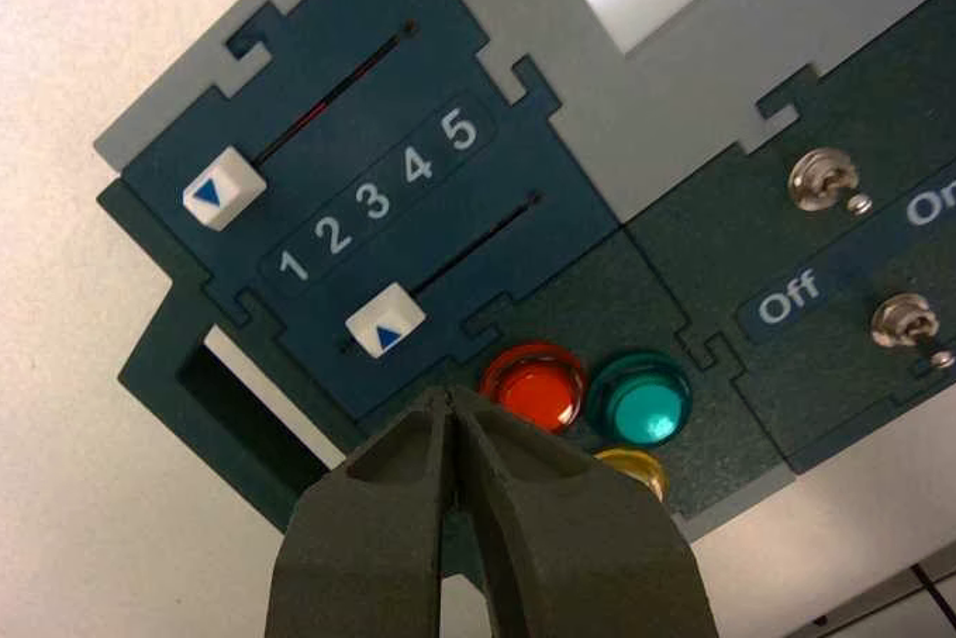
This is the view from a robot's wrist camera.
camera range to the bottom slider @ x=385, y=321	165 millimeters
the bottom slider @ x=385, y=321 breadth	19 millimeters
